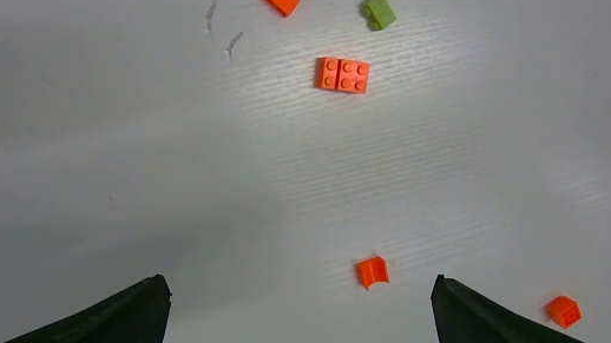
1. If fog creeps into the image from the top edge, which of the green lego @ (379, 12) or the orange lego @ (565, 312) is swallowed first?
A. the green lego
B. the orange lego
A.
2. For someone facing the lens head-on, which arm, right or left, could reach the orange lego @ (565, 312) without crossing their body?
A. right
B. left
B.
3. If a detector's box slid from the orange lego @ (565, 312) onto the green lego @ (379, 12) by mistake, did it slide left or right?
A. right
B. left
B.
